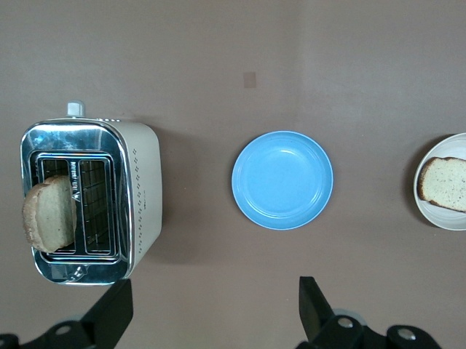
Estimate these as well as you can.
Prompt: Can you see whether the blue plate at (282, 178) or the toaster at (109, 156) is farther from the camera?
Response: blue plate

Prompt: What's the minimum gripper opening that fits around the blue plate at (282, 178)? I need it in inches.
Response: 7.9

